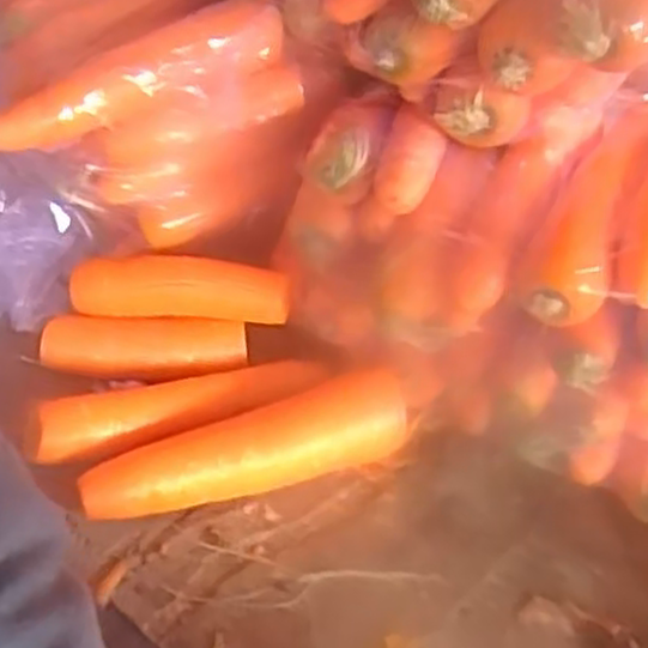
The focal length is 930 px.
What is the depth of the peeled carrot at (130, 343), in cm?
68.0
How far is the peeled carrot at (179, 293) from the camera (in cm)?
68.9
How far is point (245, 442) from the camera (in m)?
0.593
